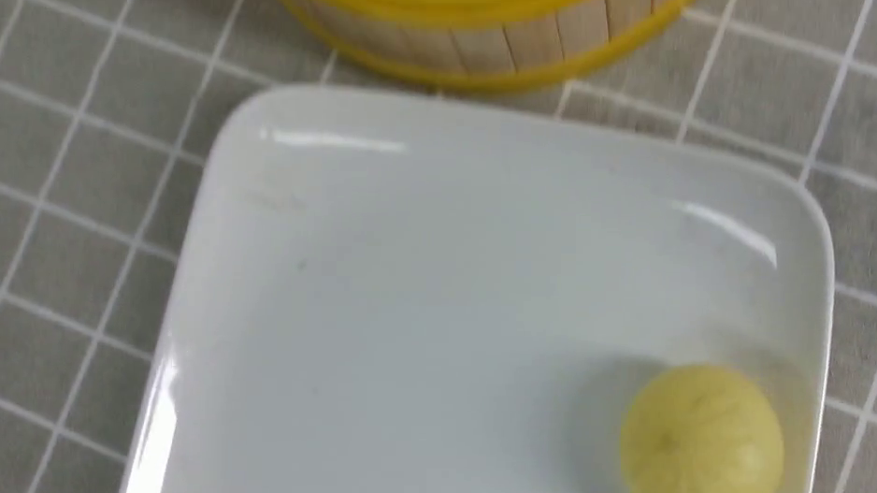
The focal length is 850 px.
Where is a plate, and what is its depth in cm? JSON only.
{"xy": [460, 264], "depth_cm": 33.4}
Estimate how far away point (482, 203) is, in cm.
33.4
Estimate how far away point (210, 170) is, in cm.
33.2
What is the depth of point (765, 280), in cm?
31.0
